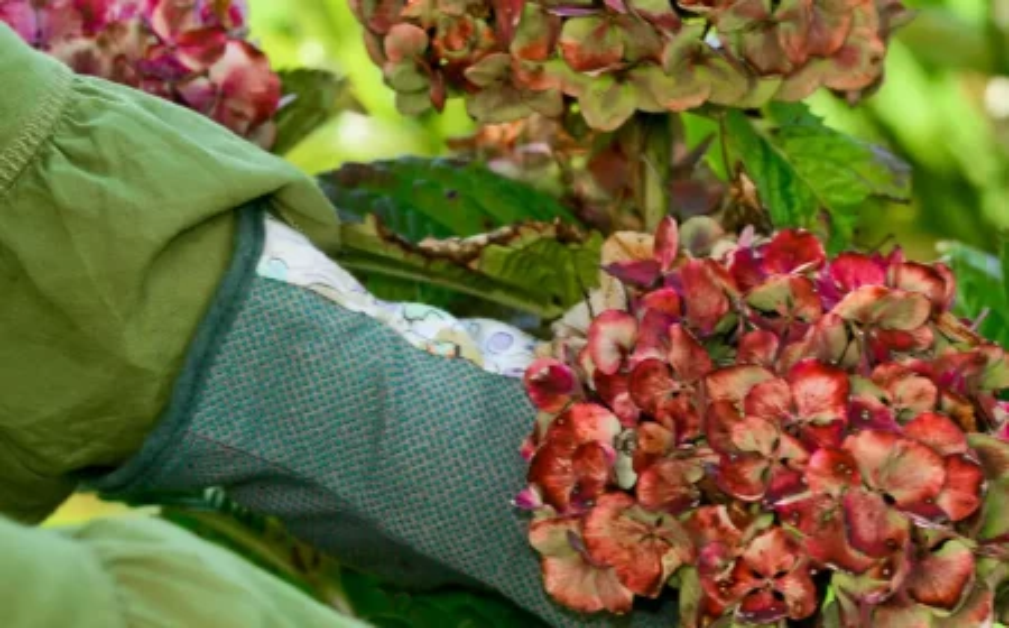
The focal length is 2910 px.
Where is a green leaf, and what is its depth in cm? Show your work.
Location: (485, 263)
Endpoints: (341, 250), (597, 272)
Apparent size = √((597 − 341)² + (272 − 250)²) = 257 px
Physical size ≈ 9.1 cm
Distance from the camera = focal length × physical size ÷ apparent size = 2910 × 9.1 ÷ 257 = 103.0 cm
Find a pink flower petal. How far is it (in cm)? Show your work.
Location: (635, 543)
Endpoints: (590, 512), (678, 568)
Apparent size = √((678 − 590)² + (568 − 512)²) = 104 px
Physical size ≈ 3.1 cm
Distance from the camera = focal length × physical size ÷ apparent size = 2910 × 3.1 ÷ 104 = 86.7 cm
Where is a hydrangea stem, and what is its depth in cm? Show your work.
Location: (655, 167)
Endpoints: (653, 229), (658, 115)
Apparent size = √((658 − 653)² + (229 − 115)²) = 114 px
Physical size ≈ 4.0 cm
Distance from the camera = focal length × physical size ÷ apparent size = 2910 × 4.0 ÷ 114 = 102.1 cm
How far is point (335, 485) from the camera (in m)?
0.923
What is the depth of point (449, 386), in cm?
91.7
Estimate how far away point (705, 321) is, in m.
0.877
